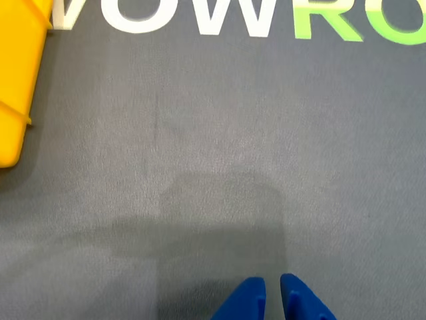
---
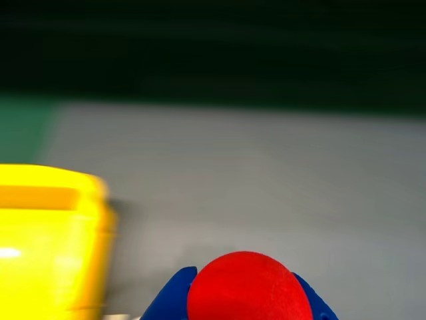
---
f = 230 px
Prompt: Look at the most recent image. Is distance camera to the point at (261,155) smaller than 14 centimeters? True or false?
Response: false

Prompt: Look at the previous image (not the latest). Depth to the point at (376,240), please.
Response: about 11.7 centimeters

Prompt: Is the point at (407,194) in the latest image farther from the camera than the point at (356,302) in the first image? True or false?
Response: true

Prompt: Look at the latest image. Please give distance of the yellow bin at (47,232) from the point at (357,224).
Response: about 24.6 centimeters

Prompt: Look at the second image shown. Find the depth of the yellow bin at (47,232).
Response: about 17.3 centimeters

